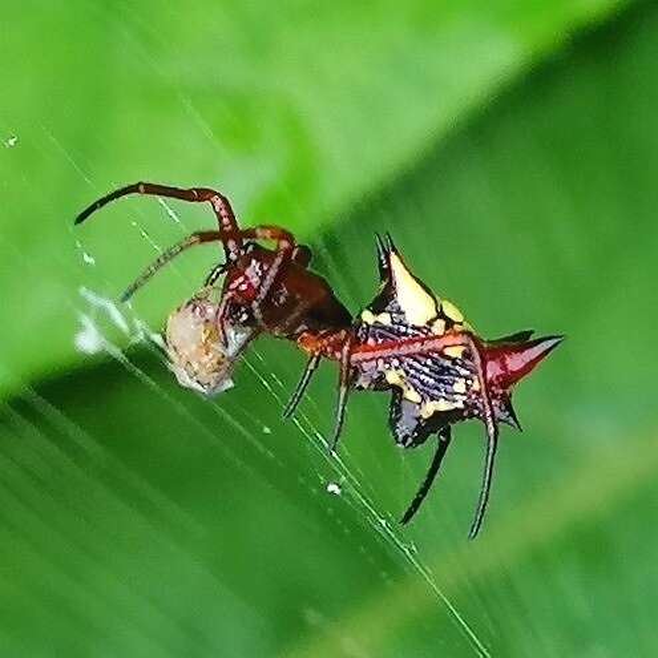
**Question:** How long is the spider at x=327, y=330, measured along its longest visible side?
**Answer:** 0.5 inches

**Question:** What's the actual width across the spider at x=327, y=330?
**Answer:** 0.2 inches

